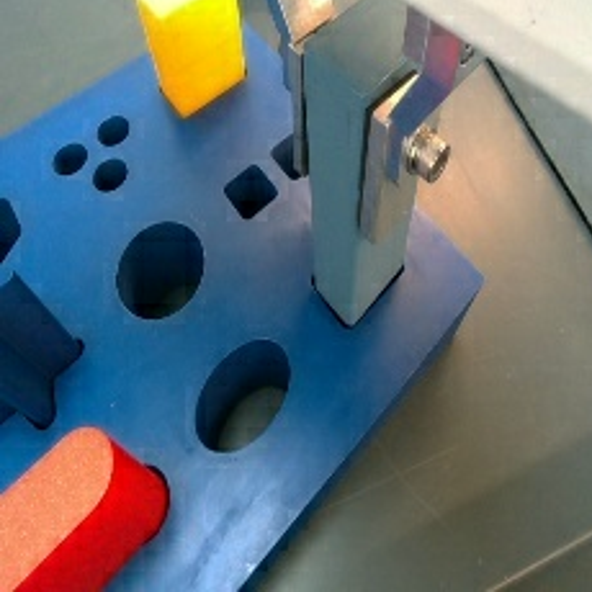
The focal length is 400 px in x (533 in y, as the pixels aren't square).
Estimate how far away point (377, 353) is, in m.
0.188
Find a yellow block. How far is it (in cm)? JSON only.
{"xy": [194, 32], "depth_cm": 22.0}
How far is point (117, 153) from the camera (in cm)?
23.1
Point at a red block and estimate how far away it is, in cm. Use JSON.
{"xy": [81, 513], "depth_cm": 11.1}
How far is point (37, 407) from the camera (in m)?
0.162
